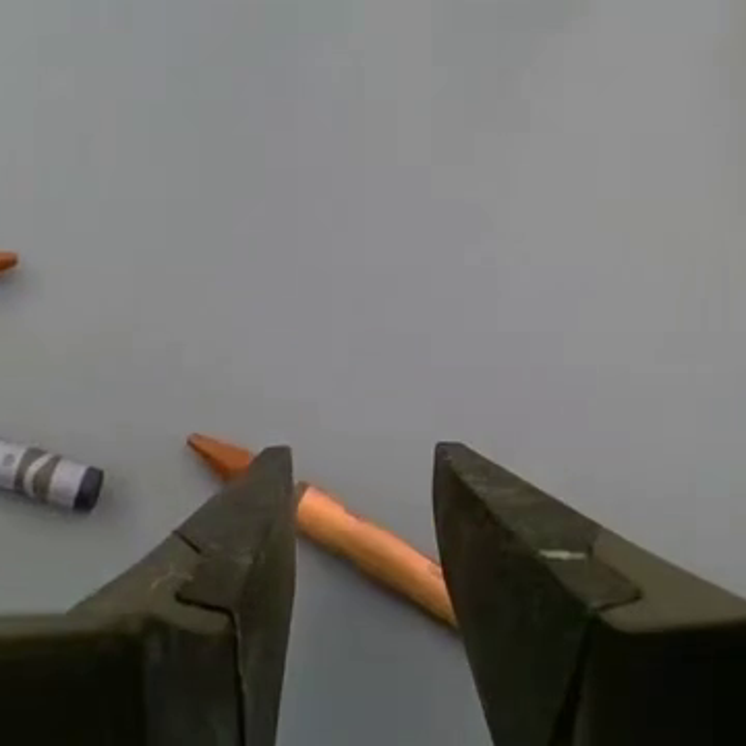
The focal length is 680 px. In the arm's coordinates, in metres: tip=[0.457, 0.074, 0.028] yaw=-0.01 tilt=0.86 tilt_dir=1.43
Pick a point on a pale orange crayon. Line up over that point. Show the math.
Pale orange crayon: pixel (328, 529)
Where the gripper would land: (334, 526)
Gap right in the picture ≈ -0.001 m
Gap up in the picture ≈ 0.000 m
Picture right, in the arm's axes = (cos(yaw), sin(yaw)) = (cos(-0.01), sin(-0.01)) = (1.000, -0.010)
Picture up, in the arm's axes = (-sin(yaw), cos(yaw)) = (0.010, 1.000)
Move = gap right × picture right + gap up × picture up = -0.001 × (1.000, -0.010) + 0.000 × (0.010, 1.000) = (-0.001, 0.000) m
New position = tip + move = (0.457, 0.074) + (-0.001, 0.000) = (0.456, 0.074) m
Length of the move = √((-0.001)² + 0.000²) = 0.001 m
Lined up before the move (within 0.02 m)? 0.001 < 0.02, so yes
